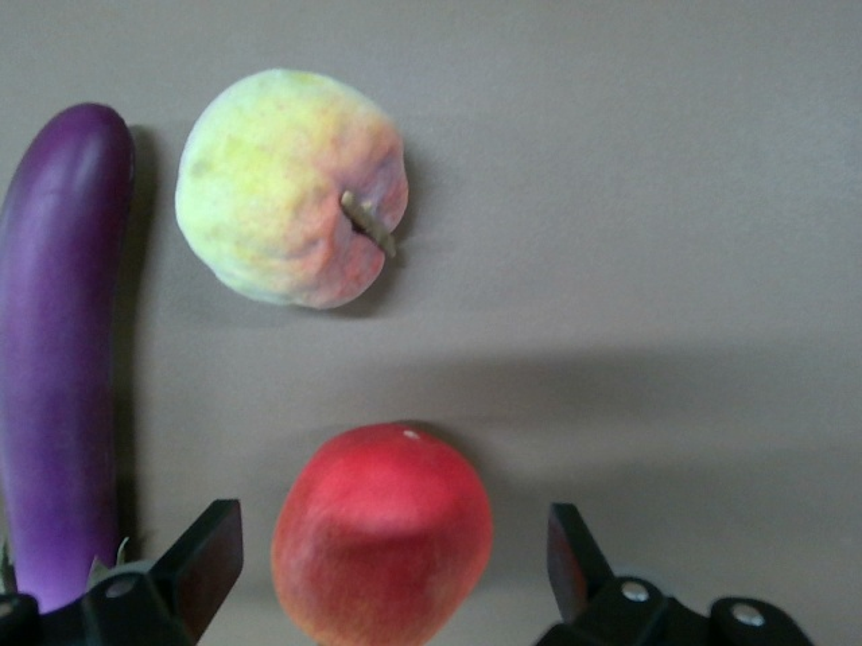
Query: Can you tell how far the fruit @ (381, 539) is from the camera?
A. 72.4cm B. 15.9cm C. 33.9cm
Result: B
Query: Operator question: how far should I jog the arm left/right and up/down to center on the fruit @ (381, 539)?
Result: 0.5cm to the left / 0.5cm down
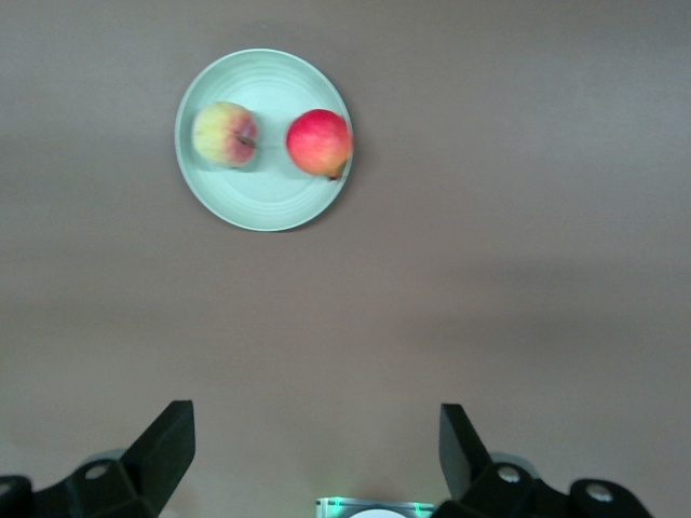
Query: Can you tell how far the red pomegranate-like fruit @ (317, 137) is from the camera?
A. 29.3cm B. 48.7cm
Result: B
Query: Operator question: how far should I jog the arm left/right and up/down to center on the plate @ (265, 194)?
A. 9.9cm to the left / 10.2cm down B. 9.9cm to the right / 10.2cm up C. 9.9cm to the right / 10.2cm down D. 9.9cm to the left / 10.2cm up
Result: D
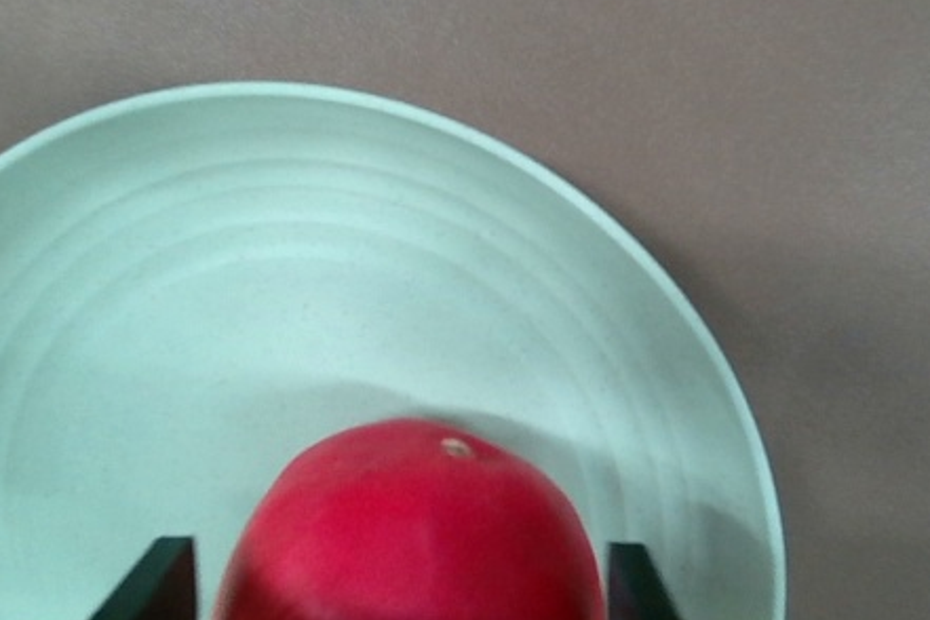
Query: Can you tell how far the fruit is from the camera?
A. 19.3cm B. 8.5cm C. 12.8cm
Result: C
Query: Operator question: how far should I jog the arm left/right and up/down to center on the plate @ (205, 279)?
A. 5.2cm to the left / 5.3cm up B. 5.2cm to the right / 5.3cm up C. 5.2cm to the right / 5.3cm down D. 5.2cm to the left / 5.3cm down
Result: A
